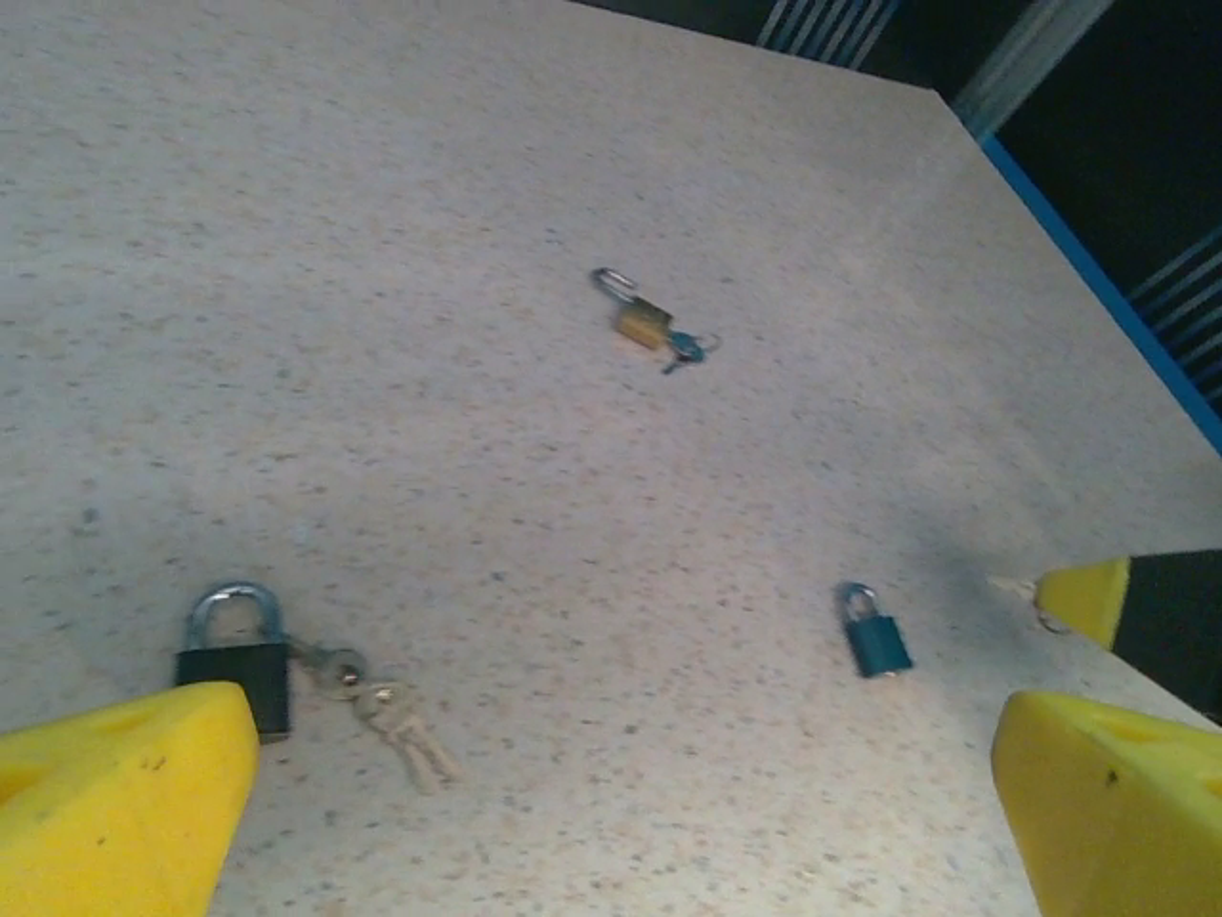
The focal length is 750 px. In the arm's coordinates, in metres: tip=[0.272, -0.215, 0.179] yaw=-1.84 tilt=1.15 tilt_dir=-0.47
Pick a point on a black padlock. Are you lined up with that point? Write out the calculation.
Black padlock: at (235, 660)
Where the gripper would land, going straight down: (395, 883)
Error right in the picture ~ -0.059 m
Error up in the picture ~ 0.055 m
Picture right, in the arm's axes = (cos(yaw), sin(yaw)) = (cos(-1.84), sin(-1.84)) = (-0.266, -0.964)
Picture up, in the arm's axes = (-sin(yaw), cos(yaw)) = (0.964, -0.266)
Move = error right * picture right + error up * picture up = -0.059 * (-0.266, -0.964) + 0.055 * (0.964, -0.266) = (0.069, 0.042) m
New position = tip + move = (0.272, -0.215) + (0.069, 0.042) = (0.341, -0.173) m
Length of the move = sqrt(0.069**2 + 0.042**2) = 0.081 m
Lined up (within 0.02 m)? 0.081 >= 0.02, so no
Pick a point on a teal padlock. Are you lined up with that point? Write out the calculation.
Teal padlock: at (879, 635)
Where the gripper would land, going straight down: (395, 883)
Error right in the picture ~ 0.189 m
Error up in the picture ~ 0.105 m
Picture right, in the arm's axes = (cos(yaw), sin(yaw)) = (cos(-1.84), sin(-1.84)) = (-0.266, -0.964)
Picture up, in the arm's axes = (-sin(yaw), cos(yaw)) = (0.964, -0.266)
Move = error right * picture right + error up * picture up = 0.189 * (-0.266, -0.964) + 0.105 * (0.964, -0.266) = (0.051, -0.210) m
New position = tip + move = (0.272, -0.215) + (0.051, -0.210) = (0.323, -0.425) m
Length of the move = sqrt(0.051**2 + (-0.210)**2) = 0.216 m
Lined up (within 0.02 m)? 0.216 >= 0.02, so no
